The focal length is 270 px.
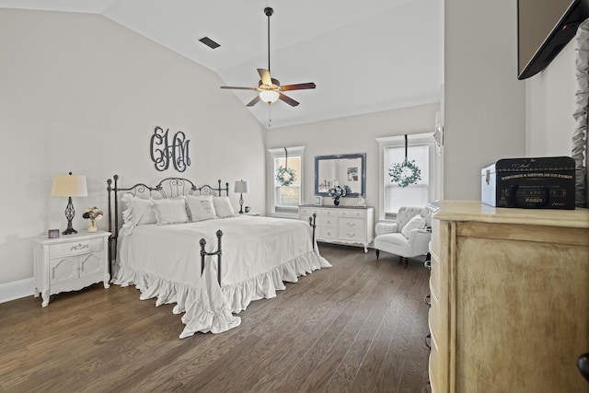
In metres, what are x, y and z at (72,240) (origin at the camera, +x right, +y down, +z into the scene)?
(-2.67, 0.53, 3.23)

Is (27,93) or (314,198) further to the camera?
(314,198)

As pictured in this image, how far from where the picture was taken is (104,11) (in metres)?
3.80

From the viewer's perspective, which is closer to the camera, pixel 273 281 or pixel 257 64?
pixel 273 281

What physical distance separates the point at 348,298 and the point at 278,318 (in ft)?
3.10

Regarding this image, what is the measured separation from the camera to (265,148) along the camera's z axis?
7082mm

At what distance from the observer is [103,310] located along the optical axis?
9.53 ft

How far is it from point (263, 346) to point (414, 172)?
165 inches

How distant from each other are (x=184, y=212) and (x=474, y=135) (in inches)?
150

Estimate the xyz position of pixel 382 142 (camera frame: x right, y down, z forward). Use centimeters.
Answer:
(178, -110, 545)

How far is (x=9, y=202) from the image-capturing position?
124 inches

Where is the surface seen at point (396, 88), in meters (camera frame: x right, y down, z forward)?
(1.86, -1.97, 4.91)

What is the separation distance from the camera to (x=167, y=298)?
3061mm

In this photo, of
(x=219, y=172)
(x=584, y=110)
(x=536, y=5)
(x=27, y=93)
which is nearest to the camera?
(x=584, y=110)

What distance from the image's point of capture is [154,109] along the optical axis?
4598 mm

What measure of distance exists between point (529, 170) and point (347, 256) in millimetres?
4181

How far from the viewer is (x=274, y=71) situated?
16.9ft

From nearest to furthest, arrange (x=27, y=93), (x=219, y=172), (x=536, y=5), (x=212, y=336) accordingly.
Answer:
(x=536, y=5) < (x=212, y=336) < (x=27, y=93) < (x=219, y=172)

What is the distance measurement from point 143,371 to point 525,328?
228 centimetres

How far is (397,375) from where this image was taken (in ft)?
6.26

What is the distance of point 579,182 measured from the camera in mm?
1134

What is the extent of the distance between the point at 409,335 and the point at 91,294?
3.70m

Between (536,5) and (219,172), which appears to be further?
(219,172)
